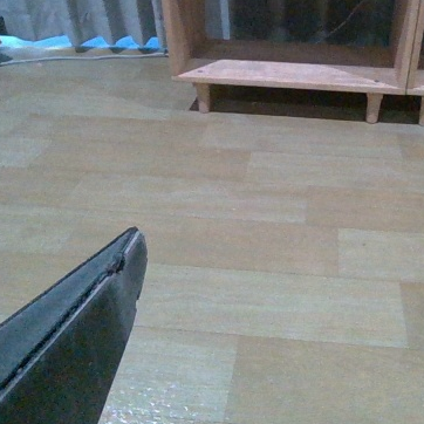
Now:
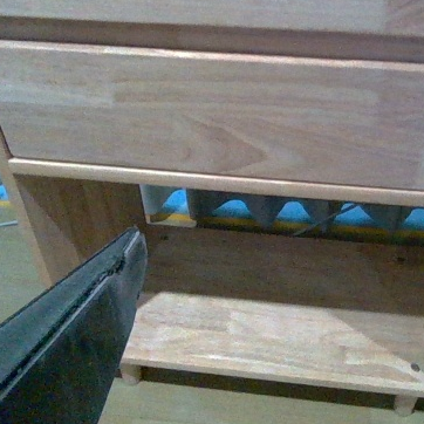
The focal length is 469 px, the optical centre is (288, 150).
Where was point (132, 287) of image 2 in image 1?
on the gripper
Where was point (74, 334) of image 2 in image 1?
on the gripper
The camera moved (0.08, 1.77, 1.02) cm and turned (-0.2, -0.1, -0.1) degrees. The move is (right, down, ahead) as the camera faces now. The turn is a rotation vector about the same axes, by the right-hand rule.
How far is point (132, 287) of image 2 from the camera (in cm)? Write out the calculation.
Same point in image 1: it moves with the camera, so can't triangulate
Estimated depth ~ 9.4 cm
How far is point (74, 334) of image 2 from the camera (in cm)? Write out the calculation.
Same point in image 1: it moves with the camera, so can't triangulate
Estimated depth ~ 7.4 cm
